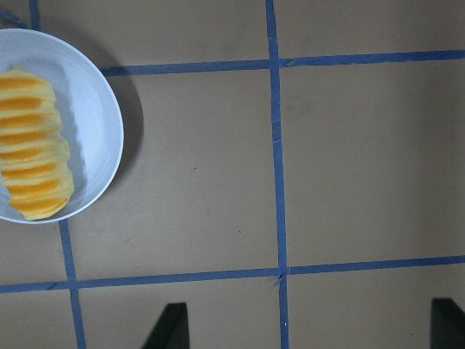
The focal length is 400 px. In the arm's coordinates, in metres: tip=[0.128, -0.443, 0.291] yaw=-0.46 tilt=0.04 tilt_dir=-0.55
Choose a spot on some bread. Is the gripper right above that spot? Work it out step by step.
Bread: pixel (37, 176)
Spot straight below the gripper: (277, 186)
Gap right in the image ≈ -0.239 m
Gap up in the image ≈ 0.027 m
Image right, in the arm's axes = (cos(yaw), sin(yaw)) = (cos(-0.46), sin(-0.46)) = (0.896, -0.444)
Image up, in the arm's axes = (-sin(yaw), cos(yaw)) = (0.444, 0.896)
Move = gap right × image right + gap up × image up = -0.239 × (0.896, -0.444) + 0.027 × (0.444, 0.896) = (-0.202, 0.130) m
Goal = tip + move = (0.128, -0.443) + (-0.202, 0.130) = (-0.074, -0.313) m
Length of the move = √((-0.202)² + 0.130²) = 0.240 m
Lined up (within 0.02 m)? 0.240 ≥ 0.02, so no
